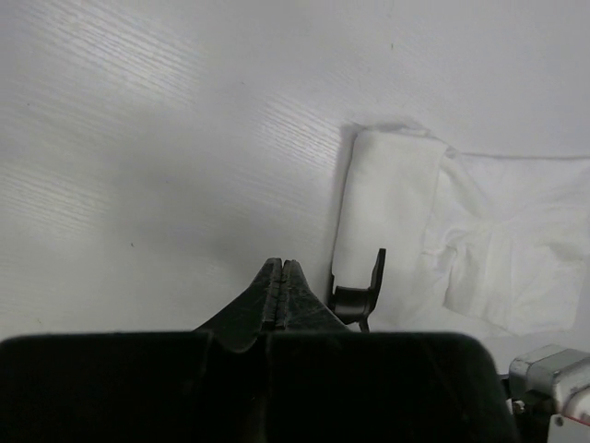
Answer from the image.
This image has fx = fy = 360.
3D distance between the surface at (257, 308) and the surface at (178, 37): 8.7 inches
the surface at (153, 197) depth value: 10.4 inches
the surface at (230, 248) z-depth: 11.8 inches
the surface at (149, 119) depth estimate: 9.8 inches
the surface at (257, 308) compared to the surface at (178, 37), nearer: the surface at (257, 308)
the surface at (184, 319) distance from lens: 11.9 inches
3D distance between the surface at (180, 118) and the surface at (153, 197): 2.4 inches
